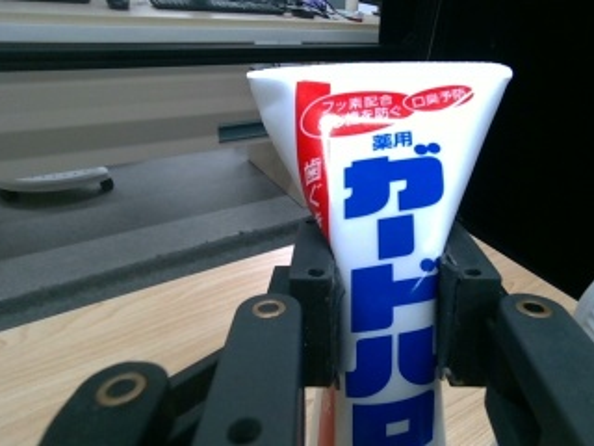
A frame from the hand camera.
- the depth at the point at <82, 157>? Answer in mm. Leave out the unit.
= 1185
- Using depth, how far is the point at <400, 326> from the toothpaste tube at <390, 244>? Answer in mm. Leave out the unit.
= 18
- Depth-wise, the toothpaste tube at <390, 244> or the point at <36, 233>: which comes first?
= toothpaste tube at <390, 244>
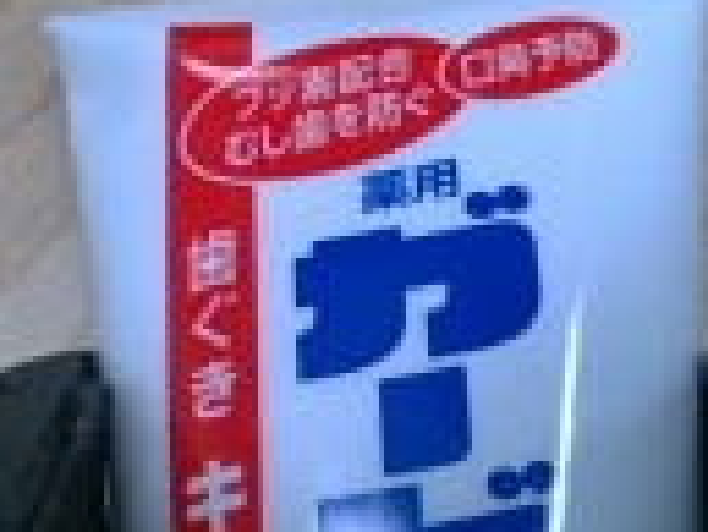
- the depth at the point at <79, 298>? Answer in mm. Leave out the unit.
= 116
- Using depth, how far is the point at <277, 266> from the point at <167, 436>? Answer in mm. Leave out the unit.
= 14
